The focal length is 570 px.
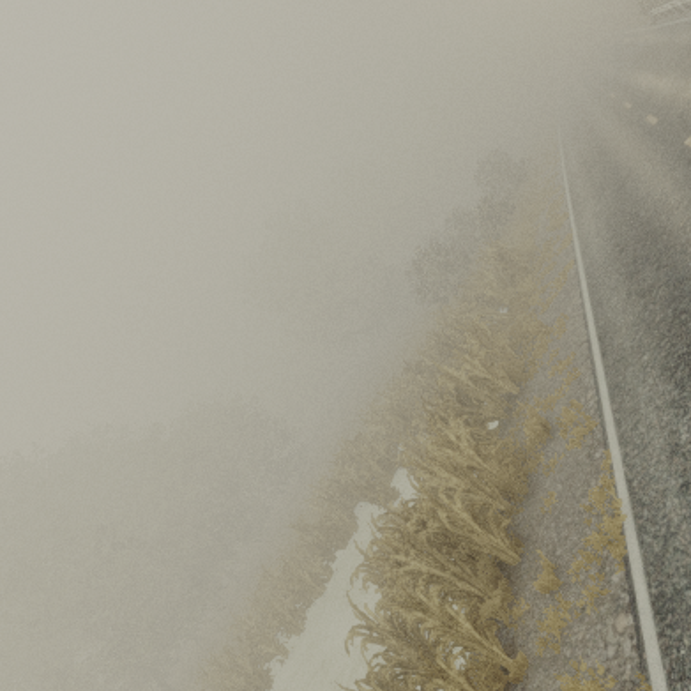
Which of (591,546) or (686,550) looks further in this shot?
(591,546)

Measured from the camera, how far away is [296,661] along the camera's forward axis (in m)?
18.5

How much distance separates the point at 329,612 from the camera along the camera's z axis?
18.8 metres

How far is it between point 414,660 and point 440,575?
5.38ft

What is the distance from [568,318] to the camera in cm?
1329

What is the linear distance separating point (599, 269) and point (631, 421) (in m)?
6.25

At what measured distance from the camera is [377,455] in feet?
68.9

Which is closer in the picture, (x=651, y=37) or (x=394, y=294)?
(x=651, y=37)

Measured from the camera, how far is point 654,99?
18399 millimetres

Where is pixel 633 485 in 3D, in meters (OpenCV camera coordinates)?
(3.54, 1.71, 6.87)

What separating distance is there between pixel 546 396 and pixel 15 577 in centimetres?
3070

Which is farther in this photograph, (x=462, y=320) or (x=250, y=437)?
(x=250, y=437)

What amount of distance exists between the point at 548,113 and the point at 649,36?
34.8 m

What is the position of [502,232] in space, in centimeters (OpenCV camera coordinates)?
(890, -637, 3181)

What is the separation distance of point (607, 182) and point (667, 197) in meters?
6.10

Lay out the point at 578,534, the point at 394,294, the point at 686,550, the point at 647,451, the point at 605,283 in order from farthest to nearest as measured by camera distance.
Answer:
the point at 394,294
the point at 605,283
the point at 578,534
the point at 647,451
the point at 686,550

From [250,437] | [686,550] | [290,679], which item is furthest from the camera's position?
[250,437]

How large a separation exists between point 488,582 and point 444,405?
4764mm
